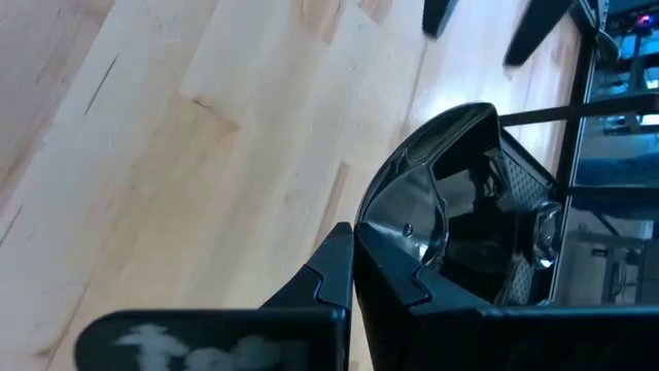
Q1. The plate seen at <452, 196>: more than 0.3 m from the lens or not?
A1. no

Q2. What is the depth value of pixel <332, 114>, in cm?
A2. 27.0 cm

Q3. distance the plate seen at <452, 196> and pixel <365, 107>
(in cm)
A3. 16.8 cm

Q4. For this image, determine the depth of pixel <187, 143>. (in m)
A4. 0.207 m

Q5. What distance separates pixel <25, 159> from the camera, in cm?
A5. 16.3 cm

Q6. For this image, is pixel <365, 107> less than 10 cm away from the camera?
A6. no

